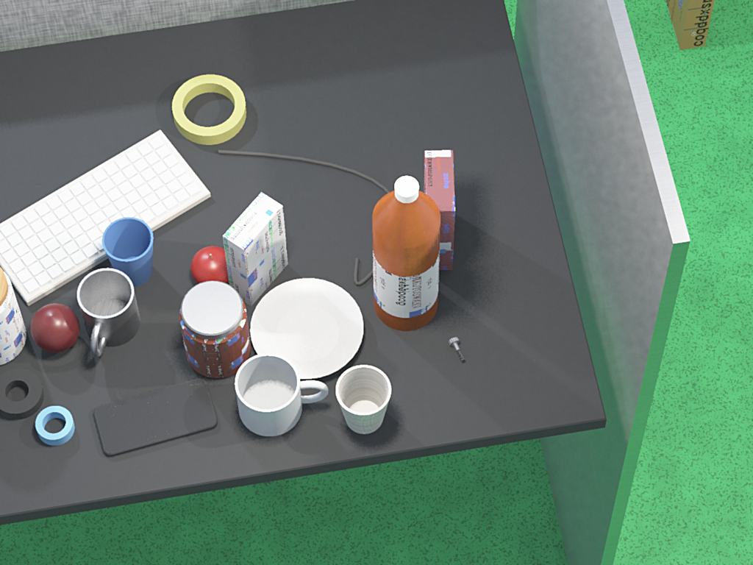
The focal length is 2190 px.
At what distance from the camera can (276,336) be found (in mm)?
2993

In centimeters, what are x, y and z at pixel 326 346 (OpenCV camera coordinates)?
(-6.9, 8.8, 298.5)

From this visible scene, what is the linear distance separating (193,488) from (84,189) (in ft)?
1.574

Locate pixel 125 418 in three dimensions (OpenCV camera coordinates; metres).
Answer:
(-0.336, 0.183, 2.931)

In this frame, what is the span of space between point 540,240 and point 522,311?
11.7 cm

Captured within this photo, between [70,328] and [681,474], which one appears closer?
[70,328]

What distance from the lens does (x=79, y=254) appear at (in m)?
3.043

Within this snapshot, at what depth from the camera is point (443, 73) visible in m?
3.202

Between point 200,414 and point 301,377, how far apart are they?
144 millimetres

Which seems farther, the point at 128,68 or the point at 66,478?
the point at 128,68

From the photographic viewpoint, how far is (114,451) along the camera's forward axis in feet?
9.542

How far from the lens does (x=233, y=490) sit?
3.816 meters

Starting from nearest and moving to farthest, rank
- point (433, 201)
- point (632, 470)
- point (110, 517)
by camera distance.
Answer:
1. point (433, 201)
2. point (632, 470)
3. point (110, 517)

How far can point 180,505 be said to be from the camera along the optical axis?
380.3cm

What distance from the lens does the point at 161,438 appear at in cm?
291.7

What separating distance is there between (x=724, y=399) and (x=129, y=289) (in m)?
1.340

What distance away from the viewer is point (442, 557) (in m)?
3.754
